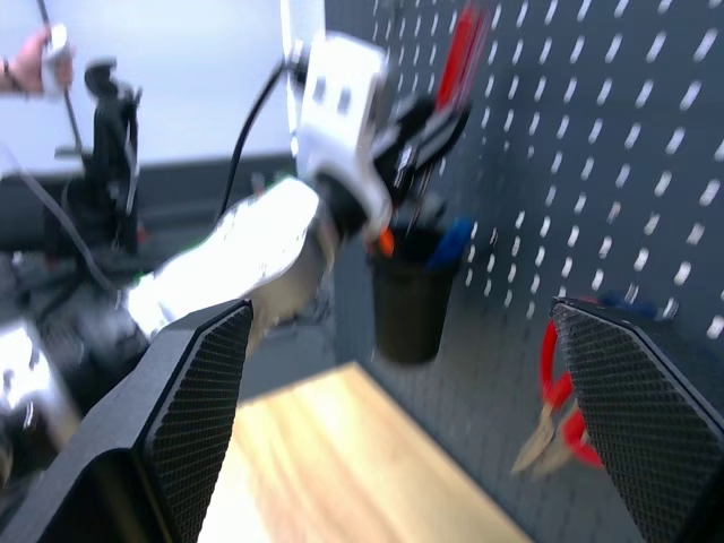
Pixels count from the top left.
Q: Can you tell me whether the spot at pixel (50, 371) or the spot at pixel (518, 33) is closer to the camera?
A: That would be the spot at pixel (50, 371).
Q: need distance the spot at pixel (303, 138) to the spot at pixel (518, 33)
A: ~16 cm
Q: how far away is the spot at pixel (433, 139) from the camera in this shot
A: That's 28 cm.
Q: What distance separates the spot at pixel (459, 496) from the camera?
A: That's 45 cm.
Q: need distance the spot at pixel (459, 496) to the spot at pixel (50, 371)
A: Best guess: 40 cm.
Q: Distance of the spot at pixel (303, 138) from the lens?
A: Depth: 26 cm.
